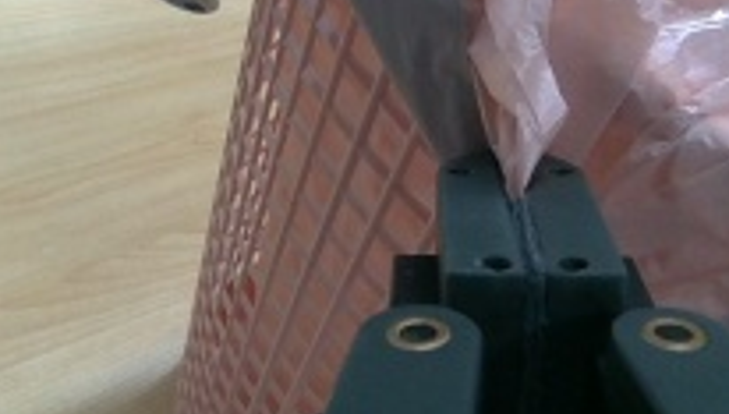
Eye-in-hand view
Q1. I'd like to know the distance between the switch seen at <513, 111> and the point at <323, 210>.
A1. I don't see the switch anywhere in the frame.

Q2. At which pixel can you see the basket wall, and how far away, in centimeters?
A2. <306, 214>, 18.2cm

